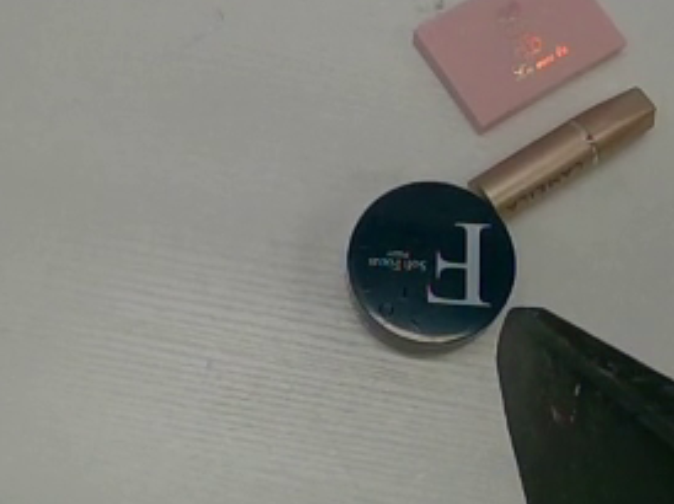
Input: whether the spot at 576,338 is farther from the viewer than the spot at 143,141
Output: No
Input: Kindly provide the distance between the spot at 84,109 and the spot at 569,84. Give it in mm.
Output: 206 mm
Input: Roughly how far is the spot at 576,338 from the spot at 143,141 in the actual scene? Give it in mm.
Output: 300 mm
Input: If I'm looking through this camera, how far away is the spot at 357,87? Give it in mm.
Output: 410 mm
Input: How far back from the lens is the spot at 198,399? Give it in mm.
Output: 375 mm
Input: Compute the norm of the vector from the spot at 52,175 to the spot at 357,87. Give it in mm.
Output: 135 mm
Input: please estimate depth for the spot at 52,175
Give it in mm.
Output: 397 mm
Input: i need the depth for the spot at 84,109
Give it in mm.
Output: 405 mm
